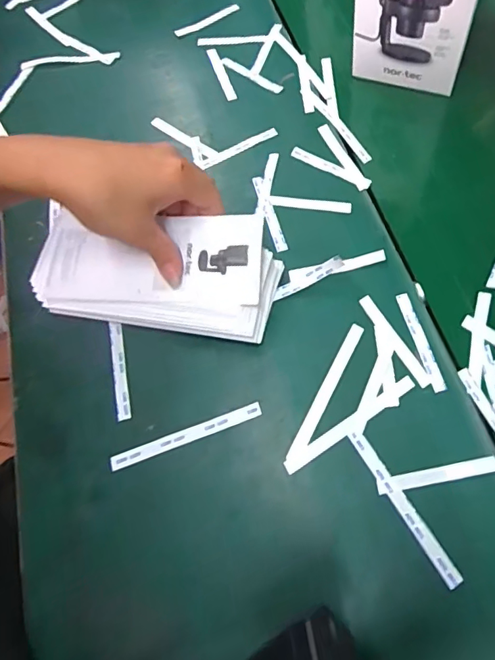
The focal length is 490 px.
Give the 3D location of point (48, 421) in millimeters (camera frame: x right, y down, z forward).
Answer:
(-153, 68, 440)

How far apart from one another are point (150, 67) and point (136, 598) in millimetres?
536

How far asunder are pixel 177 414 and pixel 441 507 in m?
0.212

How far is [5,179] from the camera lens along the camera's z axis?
0.346 meters

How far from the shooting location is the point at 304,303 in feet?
1.414

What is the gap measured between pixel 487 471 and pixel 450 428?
0.125 feet

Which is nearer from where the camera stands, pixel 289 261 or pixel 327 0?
pixel 289 261

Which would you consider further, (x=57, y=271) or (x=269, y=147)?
(x=269, y=147)

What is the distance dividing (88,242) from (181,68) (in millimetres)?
272

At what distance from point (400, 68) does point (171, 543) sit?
19.55 inches

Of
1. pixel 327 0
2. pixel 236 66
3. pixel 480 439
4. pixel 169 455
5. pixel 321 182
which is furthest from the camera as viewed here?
pixel 327 0

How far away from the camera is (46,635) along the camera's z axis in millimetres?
388

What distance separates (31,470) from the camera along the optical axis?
0.430 m

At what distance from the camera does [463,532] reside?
0.355 m

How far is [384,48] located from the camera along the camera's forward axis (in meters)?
0.472

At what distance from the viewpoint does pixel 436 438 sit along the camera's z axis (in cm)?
37.5

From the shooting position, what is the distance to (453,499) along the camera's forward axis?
0.361m

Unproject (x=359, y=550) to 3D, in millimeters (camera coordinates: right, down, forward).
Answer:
(84, 153, 369)

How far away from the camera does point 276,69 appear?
54.1 cm

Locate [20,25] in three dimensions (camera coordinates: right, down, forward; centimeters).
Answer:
(-28.6, -39.3, 62.8)

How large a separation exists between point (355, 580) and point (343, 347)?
0.164 m

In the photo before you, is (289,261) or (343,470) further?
(289,261)

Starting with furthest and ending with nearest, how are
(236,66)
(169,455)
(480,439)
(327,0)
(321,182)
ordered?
(327,0) → (236,66) → (321,182) → (169,455) → (480,439)
